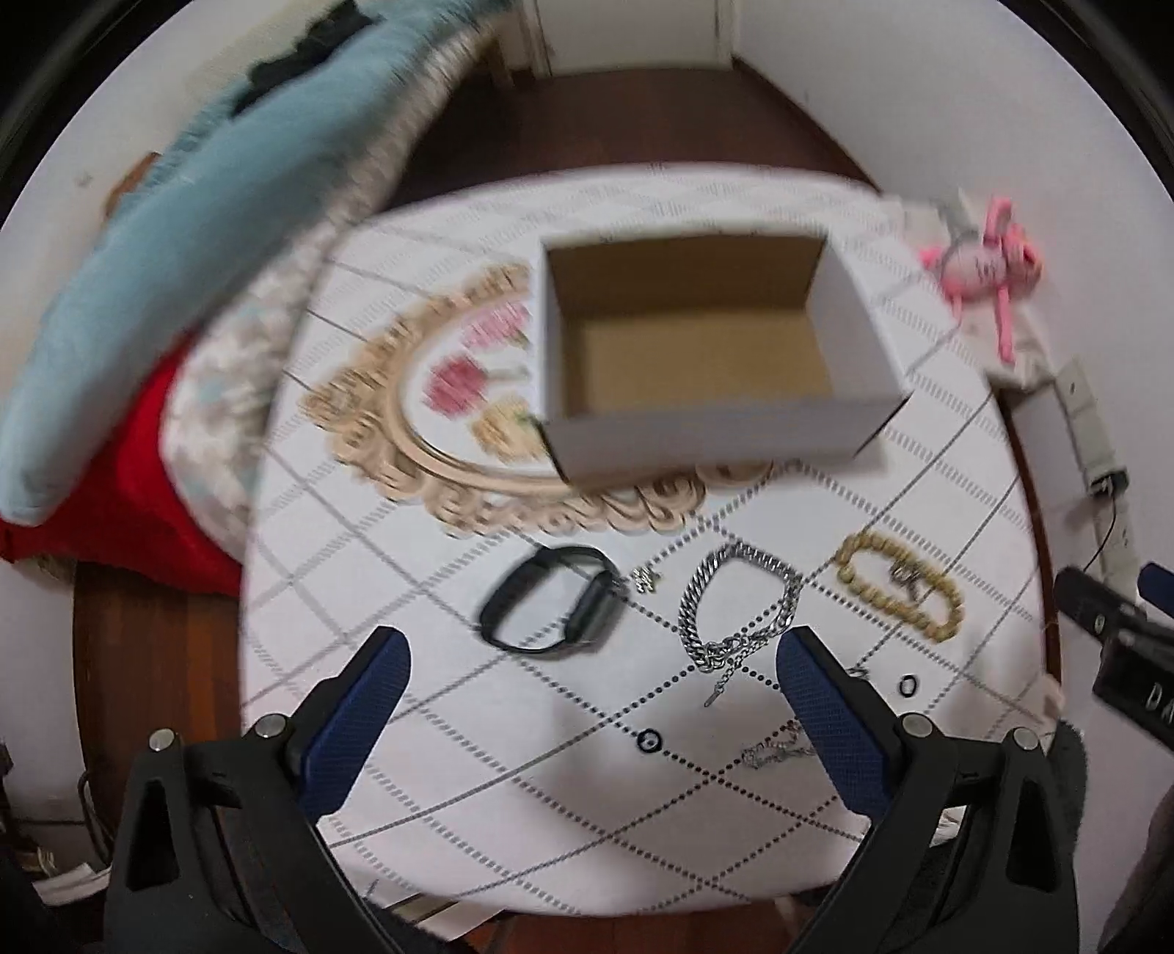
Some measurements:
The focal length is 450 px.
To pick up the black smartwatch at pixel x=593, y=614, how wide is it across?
6.9cm
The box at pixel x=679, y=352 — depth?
26.1cm
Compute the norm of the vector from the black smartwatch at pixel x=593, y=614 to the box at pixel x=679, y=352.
16.4cm
